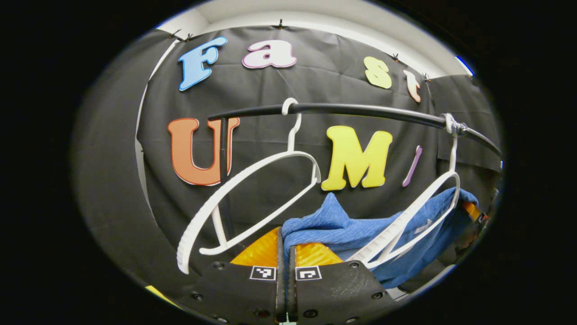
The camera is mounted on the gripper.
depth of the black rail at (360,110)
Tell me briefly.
The z-distance from the camera to the black rail at (360,110) is 149mm.

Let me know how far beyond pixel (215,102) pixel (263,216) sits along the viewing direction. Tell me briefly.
Behind pixel (215,102), at a greater camera distance, sits pixel (263,216), by 112mm.

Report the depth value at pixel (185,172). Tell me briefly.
Along the camera's viewing axis, pixel (185,172) is 458mm out.

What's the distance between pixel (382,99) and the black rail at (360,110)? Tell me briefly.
Taking depth into account, pixel (382,99) and the black rail at (360,110) are 588mm apart.

